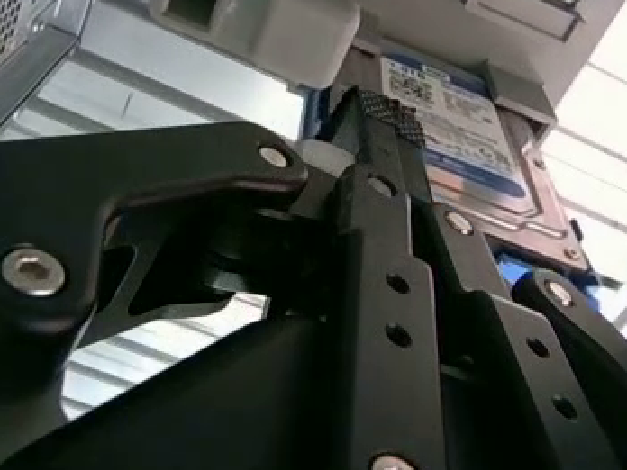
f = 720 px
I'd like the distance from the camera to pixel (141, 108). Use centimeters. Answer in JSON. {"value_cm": 39.8}
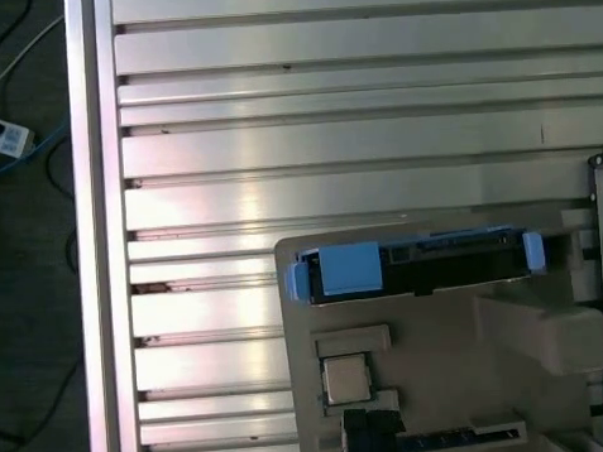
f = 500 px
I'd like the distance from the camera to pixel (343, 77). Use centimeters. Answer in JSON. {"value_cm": 38.8}
